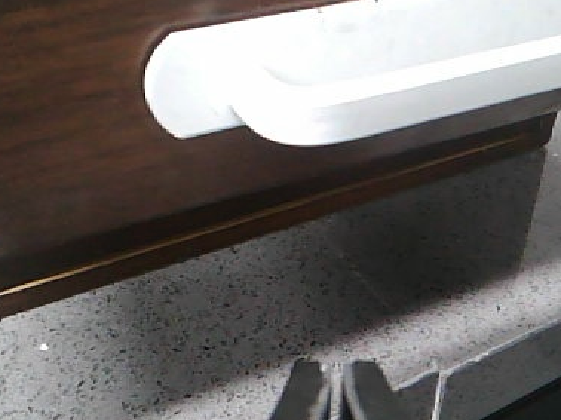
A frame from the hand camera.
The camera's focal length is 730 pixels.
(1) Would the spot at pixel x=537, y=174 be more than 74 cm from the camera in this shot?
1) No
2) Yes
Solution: 1
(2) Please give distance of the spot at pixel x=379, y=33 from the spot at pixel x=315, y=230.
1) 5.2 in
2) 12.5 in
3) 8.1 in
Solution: 3
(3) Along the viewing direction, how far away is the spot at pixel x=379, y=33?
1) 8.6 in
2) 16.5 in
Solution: 1
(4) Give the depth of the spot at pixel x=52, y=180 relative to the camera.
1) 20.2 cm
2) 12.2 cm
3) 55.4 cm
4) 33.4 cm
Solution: 1
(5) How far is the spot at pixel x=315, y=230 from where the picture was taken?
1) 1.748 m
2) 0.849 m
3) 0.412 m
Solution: 3
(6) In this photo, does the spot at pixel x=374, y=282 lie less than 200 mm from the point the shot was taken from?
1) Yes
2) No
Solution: 2
